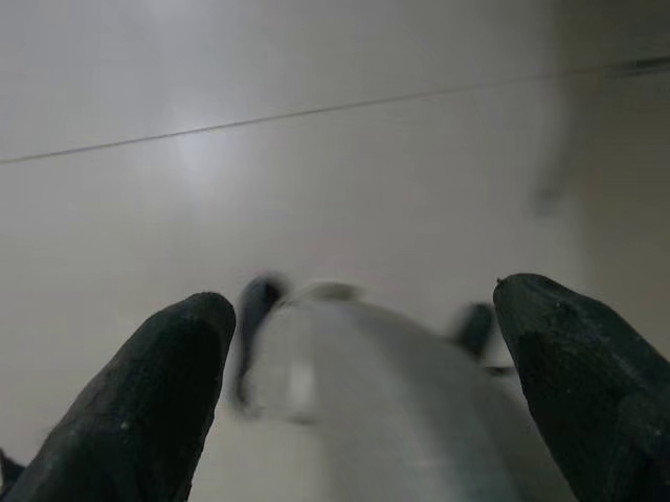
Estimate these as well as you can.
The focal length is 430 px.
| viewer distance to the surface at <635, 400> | 6.1 cm |
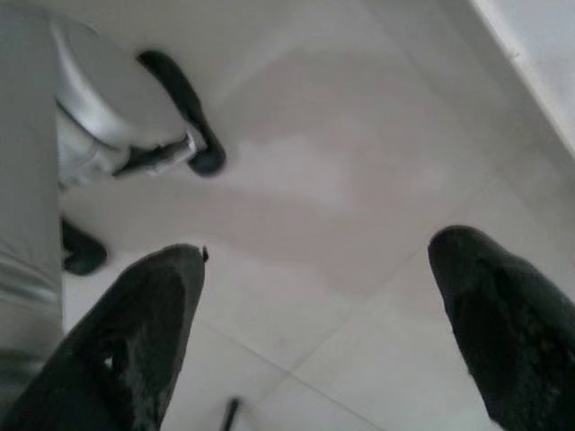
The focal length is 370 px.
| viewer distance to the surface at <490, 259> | 7.7 cm |
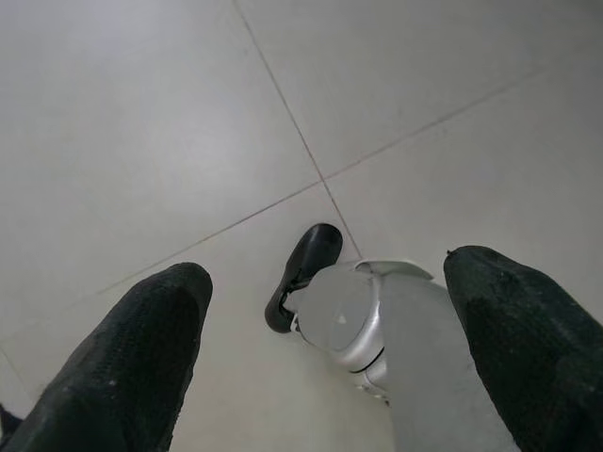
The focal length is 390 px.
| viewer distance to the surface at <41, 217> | 60.2 cm |
